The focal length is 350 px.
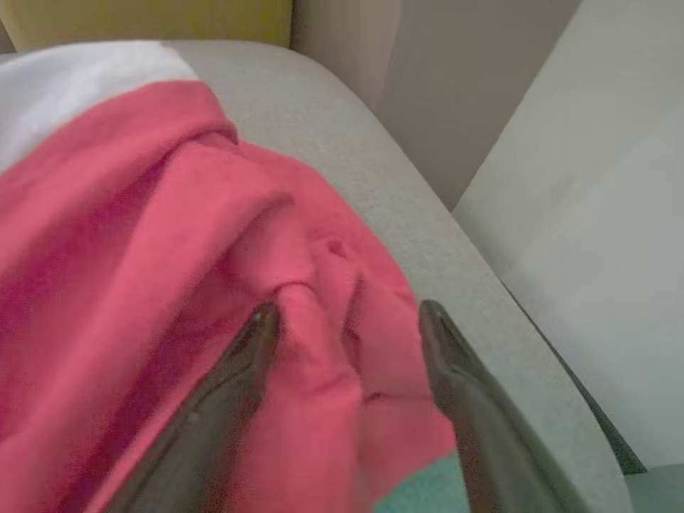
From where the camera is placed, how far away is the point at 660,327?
0.38 meters

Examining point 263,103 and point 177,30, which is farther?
point 177,30

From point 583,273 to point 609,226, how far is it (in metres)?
0.07

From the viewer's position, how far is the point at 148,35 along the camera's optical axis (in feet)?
1.23

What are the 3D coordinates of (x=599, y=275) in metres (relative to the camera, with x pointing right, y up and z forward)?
(0.326, -0.024, 0.437)

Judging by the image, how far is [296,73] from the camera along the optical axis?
1.113 feet

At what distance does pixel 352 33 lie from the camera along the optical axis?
37.9cm

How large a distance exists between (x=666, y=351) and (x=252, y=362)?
49.6cm

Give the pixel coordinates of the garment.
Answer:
(99,286)

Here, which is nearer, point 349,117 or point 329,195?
point 329,195

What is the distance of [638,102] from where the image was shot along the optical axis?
0.38m

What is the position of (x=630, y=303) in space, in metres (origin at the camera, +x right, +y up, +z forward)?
(0.346, -0.056, 0.409)

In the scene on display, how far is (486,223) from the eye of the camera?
57.5cm

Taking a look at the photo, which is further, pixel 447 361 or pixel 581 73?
pixel 581 73

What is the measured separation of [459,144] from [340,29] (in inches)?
8.28

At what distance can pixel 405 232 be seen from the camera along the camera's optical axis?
231 mm

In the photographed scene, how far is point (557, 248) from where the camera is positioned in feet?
1.58

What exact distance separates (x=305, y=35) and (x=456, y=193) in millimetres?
319

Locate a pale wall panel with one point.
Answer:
(655, 235)
